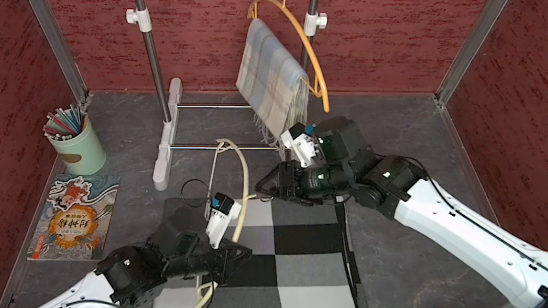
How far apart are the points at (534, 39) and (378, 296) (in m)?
0.698
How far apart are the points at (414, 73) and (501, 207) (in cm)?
46.1
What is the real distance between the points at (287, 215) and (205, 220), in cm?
35.1
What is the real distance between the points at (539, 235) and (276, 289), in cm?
62.1
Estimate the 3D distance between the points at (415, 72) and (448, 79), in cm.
10.3
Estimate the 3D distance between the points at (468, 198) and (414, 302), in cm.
34.6
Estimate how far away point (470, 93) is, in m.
1.148
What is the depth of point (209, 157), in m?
1.082
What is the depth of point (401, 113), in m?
1.188
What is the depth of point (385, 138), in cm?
112.8
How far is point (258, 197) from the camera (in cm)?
72.9
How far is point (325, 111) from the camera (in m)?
0.745
